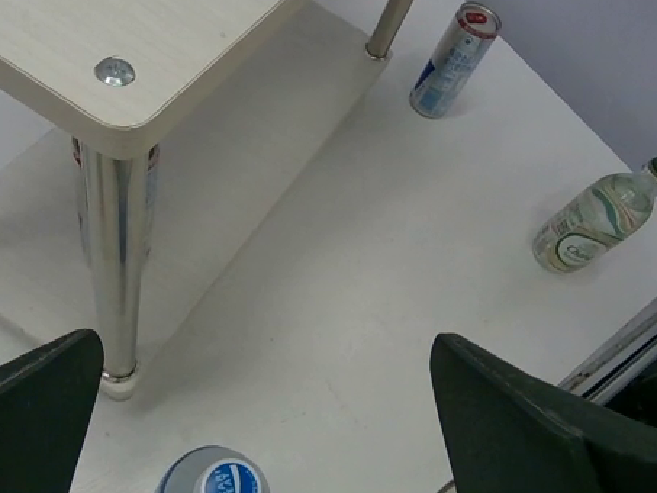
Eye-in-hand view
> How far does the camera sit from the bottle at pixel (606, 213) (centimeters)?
55.7 centimeters or so.
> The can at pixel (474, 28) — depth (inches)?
Roughly 23.8 inches from the viewpoint.
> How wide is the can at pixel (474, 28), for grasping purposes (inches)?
Roughly 1.9 inches.
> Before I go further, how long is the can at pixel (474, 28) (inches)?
around 5.4 inches
